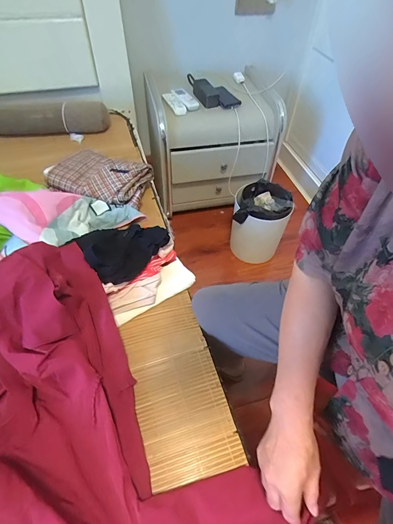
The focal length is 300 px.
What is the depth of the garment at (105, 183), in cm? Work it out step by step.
Edge pixels: (45, 170), (143, 194)
True size ≈ 27.7 cm
Apparent size = √((143 - 45)² + (194 - 170)²) = 101 px
Depth = focal length · true size / apparent size = 300 · 27.7 / 101 = 82.3 cm
